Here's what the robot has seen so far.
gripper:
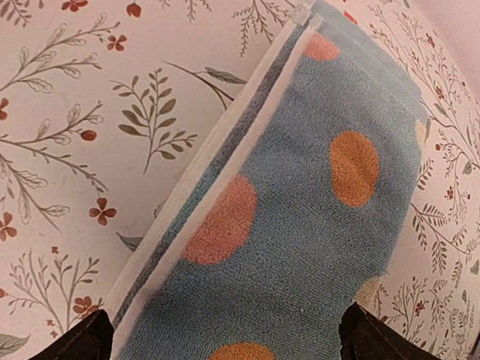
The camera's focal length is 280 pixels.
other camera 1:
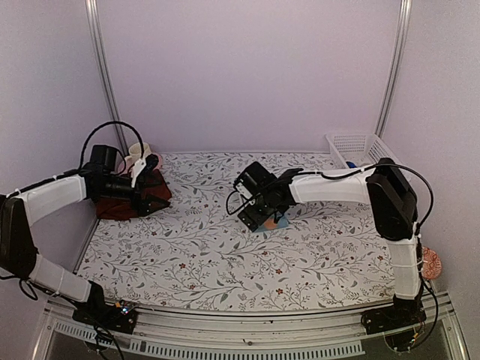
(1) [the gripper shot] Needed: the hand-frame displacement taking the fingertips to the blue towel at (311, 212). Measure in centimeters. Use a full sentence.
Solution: To bring the fingertips to the blue towel at (311, 212), the gripper must move 4.4 centimeters right, 1.7 centimeters up and 5.5 centimeters forward.
